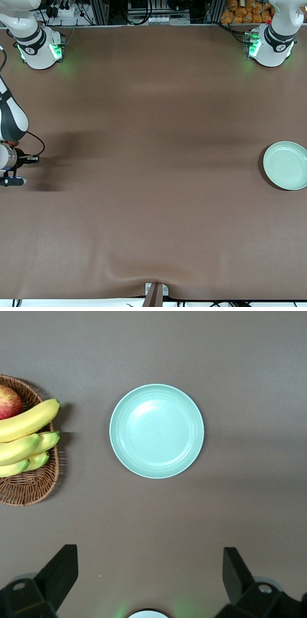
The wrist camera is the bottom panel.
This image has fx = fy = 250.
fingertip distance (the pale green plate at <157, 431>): 40.2 centimetres
